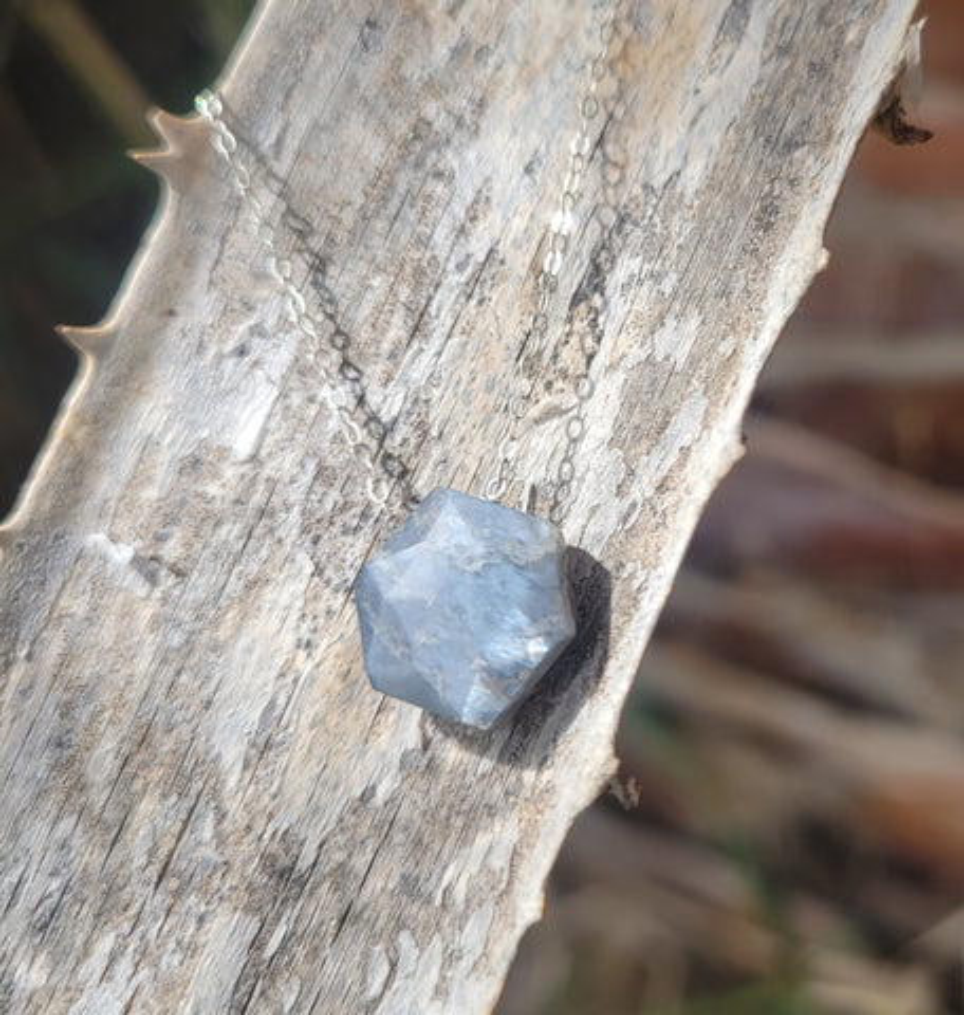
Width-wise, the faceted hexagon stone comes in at 1.4 cm.
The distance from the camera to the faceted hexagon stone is 10.2 cm.
